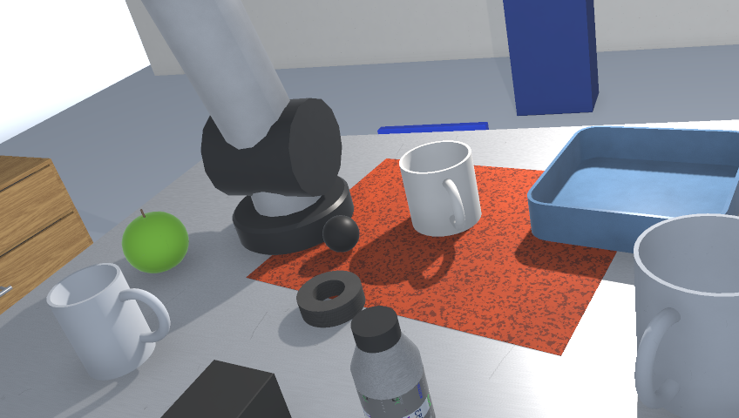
**What is the Euclidean distance between the tray at pixel column 633, row 183 and the mug at pixel column 441, row 188?**
208 mm

**What's the z-distance of the tray at pixel column 633, row 183 from the camera?**
677 mm

**Calculate the distance from the ball at pixel column 341, row 233 to the surface at column 556, row 222.**
216 mm

**Could you tell me how far apart the surface at column 260, row 415 and the surface at column 98, row 328 really are?**
203 mm

**how far between the surface at column 123, row 291 and the surface at column 216, row 392**
171 mm

**how far away is the mug at pixel column 441, row 188 from the camera in this shot**
648 mm

